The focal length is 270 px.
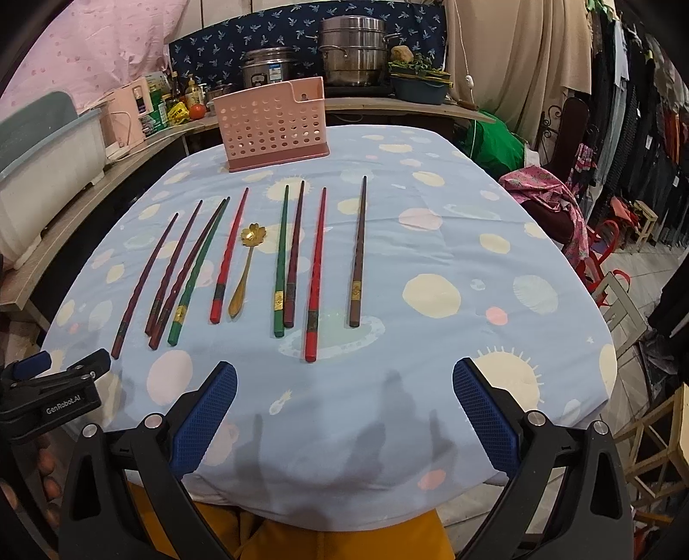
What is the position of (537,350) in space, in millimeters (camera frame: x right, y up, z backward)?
(148, -47, -163)

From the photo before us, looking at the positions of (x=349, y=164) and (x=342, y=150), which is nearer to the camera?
(x=349, y=164)

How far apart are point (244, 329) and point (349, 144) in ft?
1.390

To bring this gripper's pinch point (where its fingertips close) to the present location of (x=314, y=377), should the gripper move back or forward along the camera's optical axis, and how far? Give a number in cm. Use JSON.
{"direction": "forward", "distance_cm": 3.7}

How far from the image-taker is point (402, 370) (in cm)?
16.7

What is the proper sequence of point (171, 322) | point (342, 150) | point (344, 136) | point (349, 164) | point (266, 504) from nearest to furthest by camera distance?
point (266, 504), point (171, 322), point (349, 164), point (342, 150), point (344, 136)

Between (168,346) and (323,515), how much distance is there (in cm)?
17.3

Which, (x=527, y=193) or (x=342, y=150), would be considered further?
(x=527, y=193)

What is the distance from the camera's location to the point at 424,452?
0.426 feet

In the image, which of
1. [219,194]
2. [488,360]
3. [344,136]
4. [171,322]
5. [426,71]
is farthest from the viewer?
[426,71]

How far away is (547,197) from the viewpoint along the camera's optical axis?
83.2cm

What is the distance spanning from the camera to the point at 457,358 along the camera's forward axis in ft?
0.553

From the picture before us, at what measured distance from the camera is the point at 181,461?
5.6cm

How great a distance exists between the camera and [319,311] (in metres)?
0.202

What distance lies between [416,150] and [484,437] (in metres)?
0.489

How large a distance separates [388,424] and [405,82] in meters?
1.029

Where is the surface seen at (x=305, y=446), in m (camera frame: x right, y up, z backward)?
(-0.024, -0.091, -0.136)

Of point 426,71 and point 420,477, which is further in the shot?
point 426,71

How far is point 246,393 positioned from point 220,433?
0.110 ft

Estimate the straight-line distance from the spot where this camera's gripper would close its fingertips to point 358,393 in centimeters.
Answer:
4.0

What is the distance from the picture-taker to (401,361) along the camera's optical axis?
0.561ft

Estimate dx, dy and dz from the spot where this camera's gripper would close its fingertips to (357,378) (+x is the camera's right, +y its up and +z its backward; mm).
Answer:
(6, -21, -35)

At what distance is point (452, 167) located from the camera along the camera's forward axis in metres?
0.387

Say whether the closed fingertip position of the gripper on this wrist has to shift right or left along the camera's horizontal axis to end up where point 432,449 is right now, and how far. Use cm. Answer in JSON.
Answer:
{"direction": "right", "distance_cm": 4.9}

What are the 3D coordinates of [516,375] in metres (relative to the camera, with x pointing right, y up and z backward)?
(0.120, -0.061, -0.153)

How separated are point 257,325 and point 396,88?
1021mm

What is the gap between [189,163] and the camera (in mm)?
507
